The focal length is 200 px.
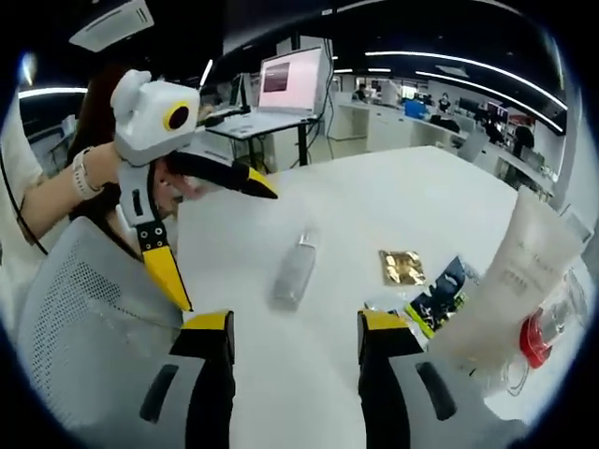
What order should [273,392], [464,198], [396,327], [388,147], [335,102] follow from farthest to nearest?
[335,102] > [388,147] > [464,198] > [273,392] > [396,327]

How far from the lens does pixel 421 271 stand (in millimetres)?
236

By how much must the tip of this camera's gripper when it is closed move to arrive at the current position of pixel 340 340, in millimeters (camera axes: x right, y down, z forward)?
(35, 66, 51)

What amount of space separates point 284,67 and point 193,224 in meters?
0.607

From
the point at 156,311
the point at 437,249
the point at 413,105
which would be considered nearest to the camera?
the point at 156,311

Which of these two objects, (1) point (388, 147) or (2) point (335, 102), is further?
(2) point (335, 102)

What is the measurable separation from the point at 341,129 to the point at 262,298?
3.646 m

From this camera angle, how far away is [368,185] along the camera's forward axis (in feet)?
1.467

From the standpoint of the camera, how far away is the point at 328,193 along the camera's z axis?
421 millimetres

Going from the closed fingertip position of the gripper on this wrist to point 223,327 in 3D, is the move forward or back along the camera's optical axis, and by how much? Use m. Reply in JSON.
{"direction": "back", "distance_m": 0.042}

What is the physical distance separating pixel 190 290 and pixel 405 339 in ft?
0.853

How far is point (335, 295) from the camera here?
8.90 inches

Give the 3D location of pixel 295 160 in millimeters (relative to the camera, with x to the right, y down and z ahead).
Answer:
(-12, -719, 2112)

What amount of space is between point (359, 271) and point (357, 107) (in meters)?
3.237

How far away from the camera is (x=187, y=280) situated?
250 mm

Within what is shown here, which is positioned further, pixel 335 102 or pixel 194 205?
pixel 335 102

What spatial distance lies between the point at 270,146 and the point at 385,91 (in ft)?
10.302

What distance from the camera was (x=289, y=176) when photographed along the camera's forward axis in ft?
1.653

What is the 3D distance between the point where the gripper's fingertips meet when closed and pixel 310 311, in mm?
94

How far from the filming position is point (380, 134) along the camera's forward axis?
2381 millimetres

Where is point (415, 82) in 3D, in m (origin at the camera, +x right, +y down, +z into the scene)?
(3.033, -3.653, 3.389)

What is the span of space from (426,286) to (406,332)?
18.8 cm

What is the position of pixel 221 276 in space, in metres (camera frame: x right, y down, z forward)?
(-0.104, 0.071, 0.256)

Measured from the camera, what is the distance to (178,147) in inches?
6.24

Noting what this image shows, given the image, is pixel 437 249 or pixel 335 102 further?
pixel 335 102

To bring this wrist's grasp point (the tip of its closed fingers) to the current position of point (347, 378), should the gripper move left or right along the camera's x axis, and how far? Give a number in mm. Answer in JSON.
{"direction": "right", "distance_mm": 38}

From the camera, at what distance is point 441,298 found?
19.3 centimetres
